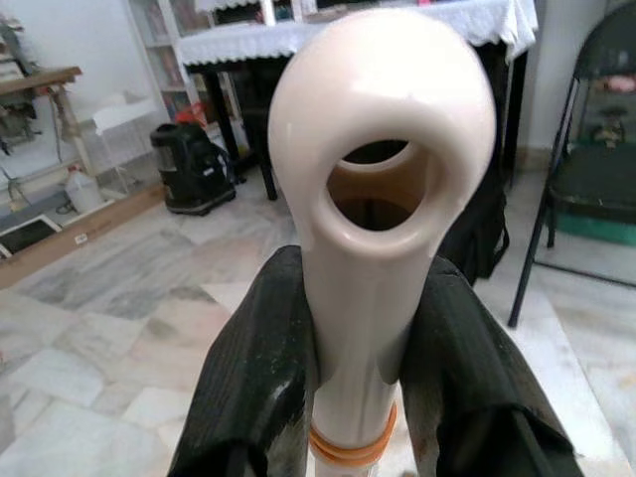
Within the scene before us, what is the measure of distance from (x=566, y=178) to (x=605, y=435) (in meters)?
0.512

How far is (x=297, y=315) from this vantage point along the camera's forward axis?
0.068 m

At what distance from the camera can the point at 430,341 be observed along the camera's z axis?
6.7 centimetres

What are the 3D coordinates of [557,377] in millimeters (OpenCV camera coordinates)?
(509, 301, 872)

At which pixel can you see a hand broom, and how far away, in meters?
(384, 190), 0.070 meters

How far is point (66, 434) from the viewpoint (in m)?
0.924

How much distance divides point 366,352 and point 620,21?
1140 mm

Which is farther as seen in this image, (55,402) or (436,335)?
(55,402)

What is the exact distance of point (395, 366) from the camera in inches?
3.13

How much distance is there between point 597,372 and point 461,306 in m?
1.020

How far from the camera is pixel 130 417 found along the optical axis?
0.935m

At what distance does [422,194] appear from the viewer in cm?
6.4

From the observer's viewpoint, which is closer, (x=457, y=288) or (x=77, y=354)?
(x=457, y=288)

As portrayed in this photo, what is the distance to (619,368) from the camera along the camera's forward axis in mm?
872

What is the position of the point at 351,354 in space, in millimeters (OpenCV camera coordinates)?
(5, 21, 73)

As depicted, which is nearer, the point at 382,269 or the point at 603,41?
the point at 382,269

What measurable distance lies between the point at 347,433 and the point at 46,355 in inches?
53.06

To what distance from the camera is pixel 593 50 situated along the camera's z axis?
0.900 meters
